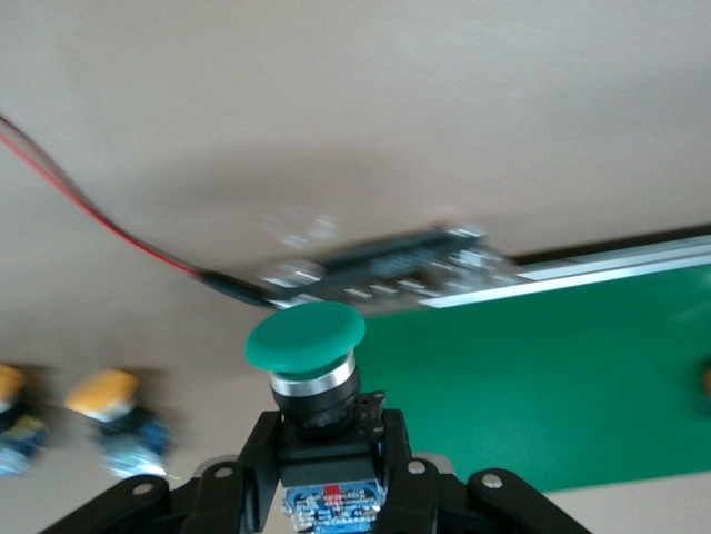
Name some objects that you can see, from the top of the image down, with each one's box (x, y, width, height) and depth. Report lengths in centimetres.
green conveyor belt: [357, 266, 354, 225], 24.6 cm
yellow push button: [0, 364, 26, 40], 30.6 cm
yellow push button: [64, 369, 75, 47], 30.0 cm

